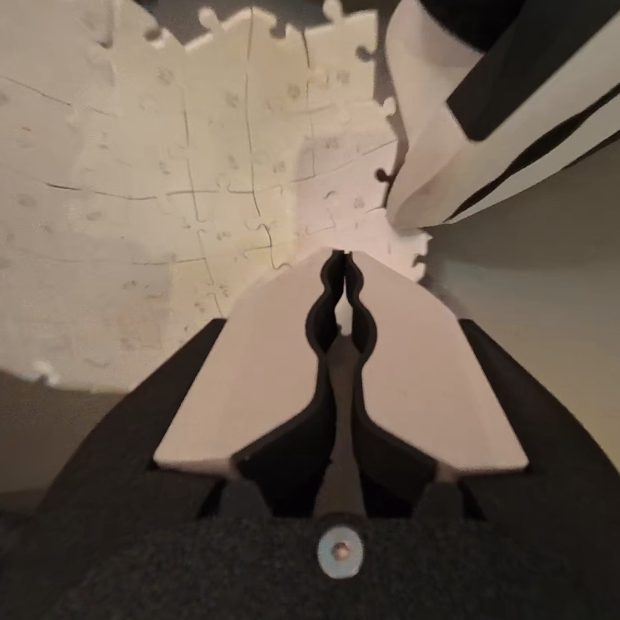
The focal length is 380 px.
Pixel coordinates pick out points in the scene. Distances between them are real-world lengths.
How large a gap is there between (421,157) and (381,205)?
1.52 inches

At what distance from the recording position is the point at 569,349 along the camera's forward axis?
0.133 metres

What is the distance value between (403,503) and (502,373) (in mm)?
92

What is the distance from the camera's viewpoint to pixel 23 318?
9.8cm

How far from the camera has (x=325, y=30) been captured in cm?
11.6

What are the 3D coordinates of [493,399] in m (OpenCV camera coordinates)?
(0.036, 0.017, 0.073)

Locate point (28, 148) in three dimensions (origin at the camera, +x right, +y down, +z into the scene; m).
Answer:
(-0.069, -0.041, 0.101)

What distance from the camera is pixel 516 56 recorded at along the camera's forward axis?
2.78 inches

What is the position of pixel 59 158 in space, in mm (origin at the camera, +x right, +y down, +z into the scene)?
(-66, -41, 107)

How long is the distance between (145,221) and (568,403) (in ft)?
0.521

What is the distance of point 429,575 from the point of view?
0.158ft

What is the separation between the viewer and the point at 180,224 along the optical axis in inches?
5.35

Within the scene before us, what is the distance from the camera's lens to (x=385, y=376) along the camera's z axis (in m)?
0.079

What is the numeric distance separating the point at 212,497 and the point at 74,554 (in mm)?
18

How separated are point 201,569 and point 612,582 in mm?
53

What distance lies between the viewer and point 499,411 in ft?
0.231

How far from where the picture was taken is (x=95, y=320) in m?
0.113
